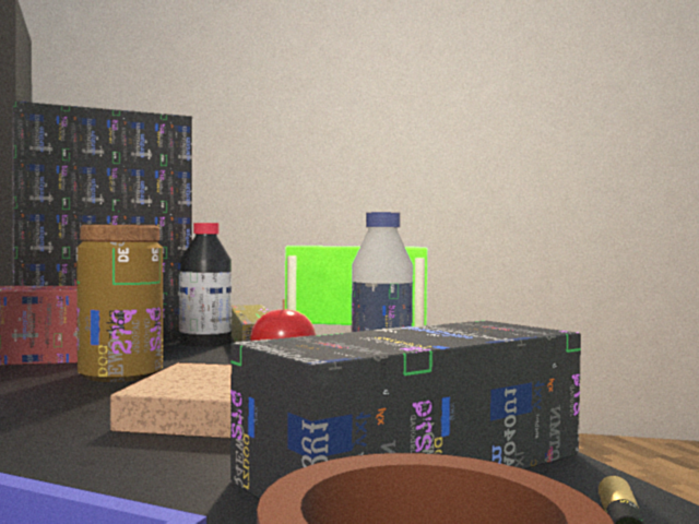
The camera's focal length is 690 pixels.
what is distance of the point at column 567, row 454 to the camera
I need it in centimeters.
40.9 cm
Please tell me the depth of the bottle at column 205, row 289 as seen from the camera. I need it in centimeters.
78.8 cm
Checking: how far is the jar at column 119, row 302 from my camera right now? I need it in centimeters.
58.3 cm
Distance from camera to the point at column 312, row 260 minus distance to the point at column 173, row 283: what is it? I need it in centimeters.
121.0 cm
In this image, which is closer: the box at column 21, row 325 or the point at column 504, row 459?
the point at column 504, row 459
For the log: distance between the box at column 21, row 325 and the point at column 513, row 498? I need it in centimeters.
57.3 cm
